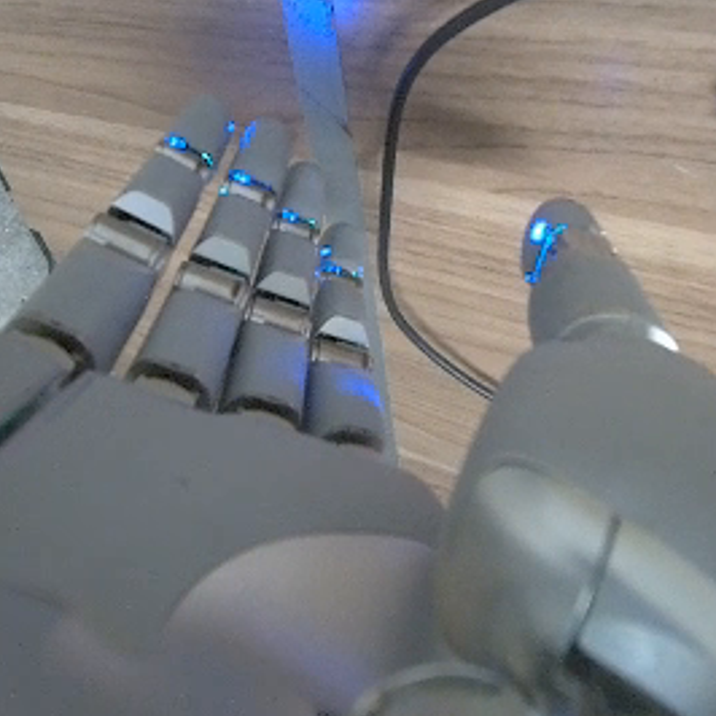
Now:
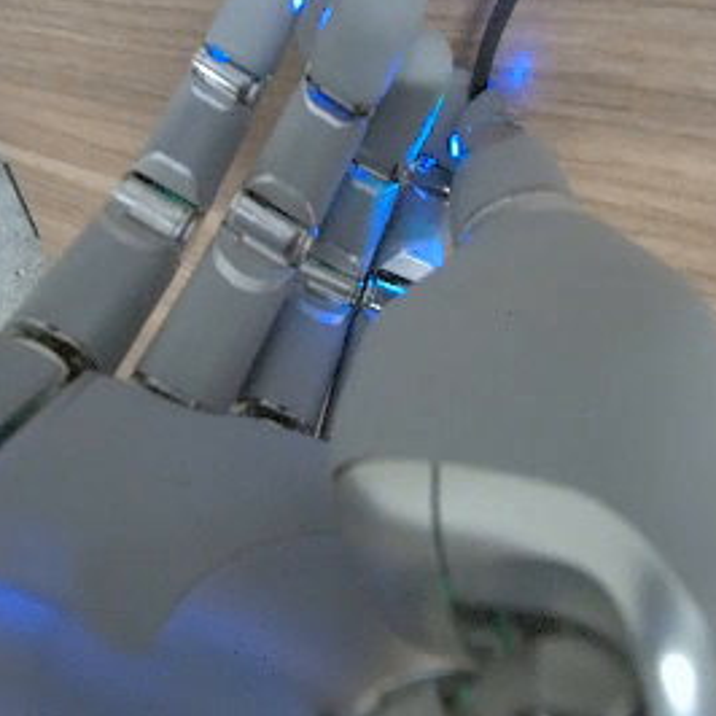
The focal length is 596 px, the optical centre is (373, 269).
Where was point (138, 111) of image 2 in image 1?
[108, 44]
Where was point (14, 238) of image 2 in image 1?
out of view
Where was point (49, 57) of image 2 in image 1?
out of view
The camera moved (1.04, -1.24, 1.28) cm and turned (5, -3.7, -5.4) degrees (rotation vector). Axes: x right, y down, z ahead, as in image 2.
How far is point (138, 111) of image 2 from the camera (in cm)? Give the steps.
Same point in image 1: (108, 44)
Lens distortion: small, but non-square pixels can throw off triangulation
Depth ≈ 23.1 cm
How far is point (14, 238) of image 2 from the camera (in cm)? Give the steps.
Same point in image 1: out of view, so can't triangulate
Depth ≈ 33.3 cm
